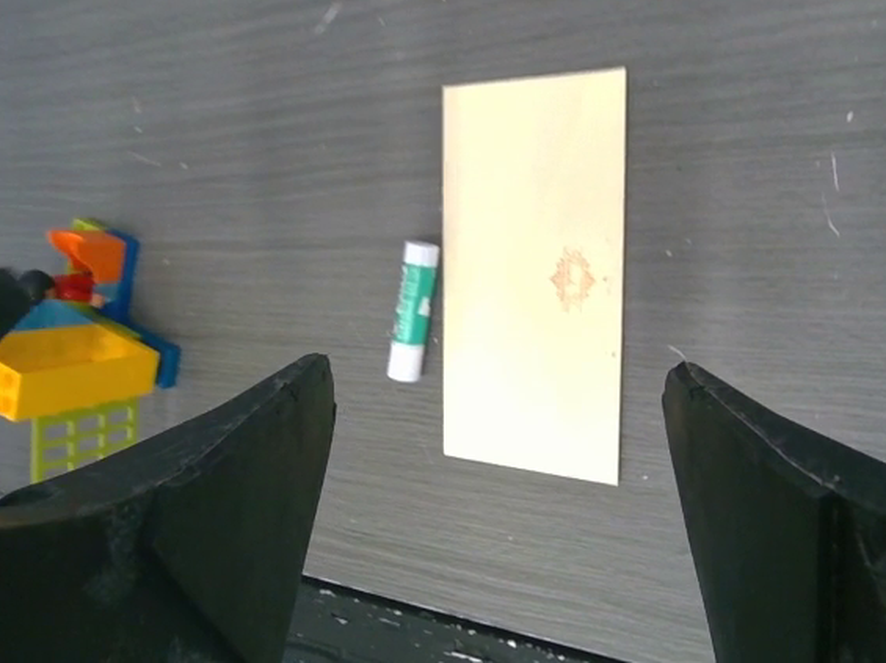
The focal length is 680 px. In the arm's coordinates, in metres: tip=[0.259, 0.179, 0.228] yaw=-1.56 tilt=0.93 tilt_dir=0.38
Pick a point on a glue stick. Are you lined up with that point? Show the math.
Glue stick: pixel (419, 251)
Spot straight below the gripper: (688, 317)
Error right in the picture ≈ -0.150 m
Error up in the picture ≈ 0.035 m
Picture right, in the arm's axes = (cos(yaw), sin(yaw)) = (cos(-1.56), sin(-1.56)) = (0.011, -1.000)
Picture up, in the arm's axes = (-sin(yaw), cos(yaw)) = (1.000, 0.011)
Move = error right × picture right + error up × picture up = -0.150 × (0.011, -1.000) + 0.035 × (1.000, 0.011) = (0.033, 0.150) m
Goal = tip + move = (0.259, 0.179) + (0.033, 0.150) = (0.292, 0.329) m
Length of the move = √(0.033² + 0.150²) = 0.154 m
Lined up (within 0.02 m)? 0.154 ≥ 0.02, so no
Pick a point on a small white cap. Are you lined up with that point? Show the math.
Small white cap: pixel (405, 353)
Spot straight below the gripper: (688, 317)
Error right in the picture ≈ -0.161 m
Error up in the picture ≈ -0.025 m
Picture right, in the arm's axes = (cos(yaw), sin(yaw)) = (cos(-1.56), sin(-1.56)) = (0.011, -1.000)
Picture up, in the arm's axes = (-sin(yaw), cos(yaw)) = (1.000, 0.011)
Move = error right × picture right + error up × picture up = -0.161 × (0.011, -1.000) + (-0.025) × (1.000, 0.011) = (-0.027, 0.161) m
Goal = tip + move = (0.259, 0.179) + (-0.027, 0.161) = (0.232, 0.340) m
Length of the move = √((-0.027)² + 0.161²) = 0.163 m
Lined up (within 0.02 m)? 0.163 ≥ 0.02, so no
